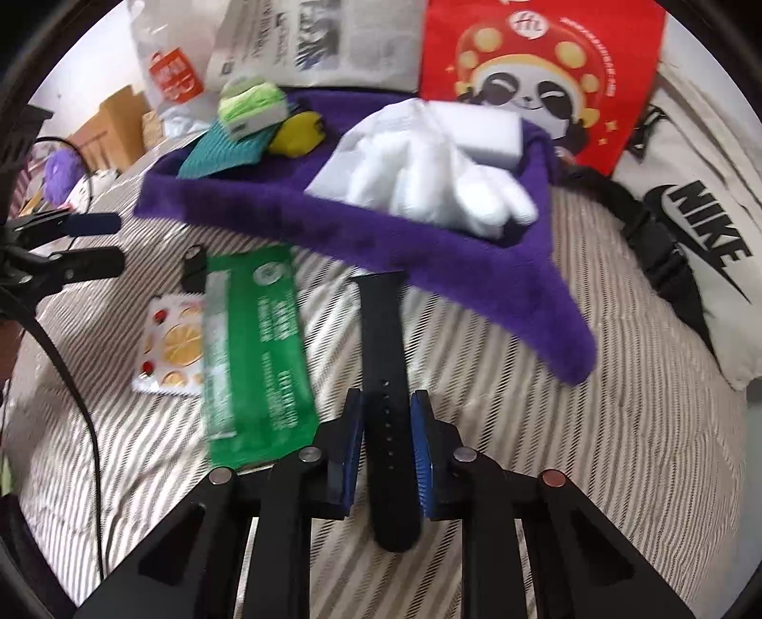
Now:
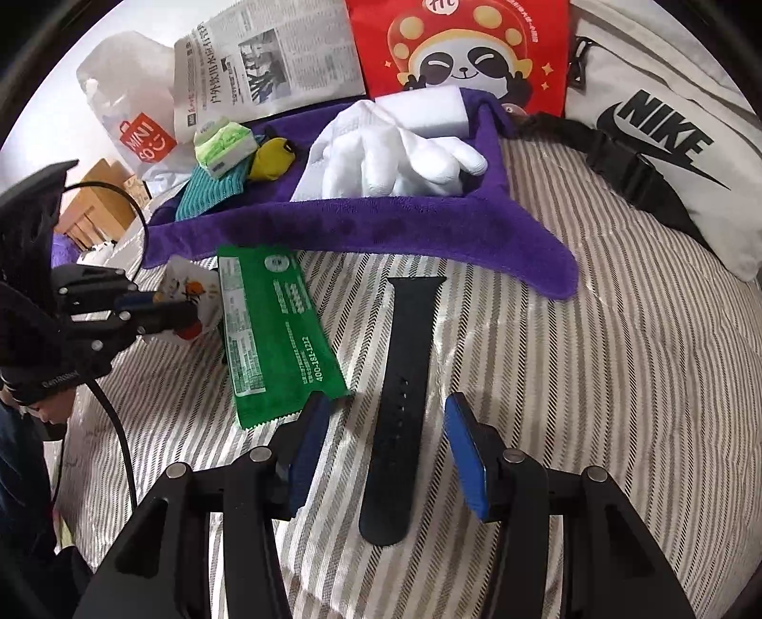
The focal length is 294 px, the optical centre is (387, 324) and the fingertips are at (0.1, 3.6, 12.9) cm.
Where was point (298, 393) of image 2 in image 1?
[267, 441]
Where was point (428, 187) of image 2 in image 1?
[466, 222]
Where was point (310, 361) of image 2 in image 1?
[284, 403]
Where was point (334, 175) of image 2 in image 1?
[365, 178]
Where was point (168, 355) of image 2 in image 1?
[133, 332]
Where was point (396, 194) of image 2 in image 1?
[430, 221]
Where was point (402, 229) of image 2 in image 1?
[426, 262]
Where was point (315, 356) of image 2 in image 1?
[292, 396]
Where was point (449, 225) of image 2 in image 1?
[478, 274]
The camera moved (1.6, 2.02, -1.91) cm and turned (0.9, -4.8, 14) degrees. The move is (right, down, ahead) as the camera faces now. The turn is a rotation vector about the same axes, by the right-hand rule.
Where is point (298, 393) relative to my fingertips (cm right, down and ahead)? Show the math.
Same point in image 1: (267, 441)
Lens distortion: too large to triangulate
Estimated depth ~ 12.8 cm
Right of the camera ~ -4.1 cm
Down from the camera ~ 3.2 cm
From the fingertips = (right, down, depth) - fingertips = (-4.1, 3.2, 12.8) - (0.1, 3.6, 12.9) = (-4.2, -0.4, -0.1) cm
Is that point where the fingertips would close? maybe
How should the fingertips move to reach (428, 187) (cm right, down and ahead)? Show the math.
Same point in image 1: (466, 222)
Lens distortion: small
Corrected for the turn = (466, 222) rotated by (-0.9, 4.8, -14) degrees = (465, 206)
Shift in x = 465 - 428 = 37 px
Pixels from centre = 465 - 387 = 78 px
Depth = (focal length * move right - pixels from centre * move ahead) / shift = (294 * 1.6 - 78 * (-1.91)) / 37 = (470.4 - (-148.98)) / 37 = 619.38 / 37 = 16.7 cm
Right of the camera ~ 2.5 cm
Down from the camera ~ -8.5 cm
From the fingertips = (right, down, depth) - fingertips = (2.5, -8.5, 16.7) - (0.1, 3.6, 12.9) = (2.4, -12.1, 3.8) cm
Is that point where the fingertips would close? no
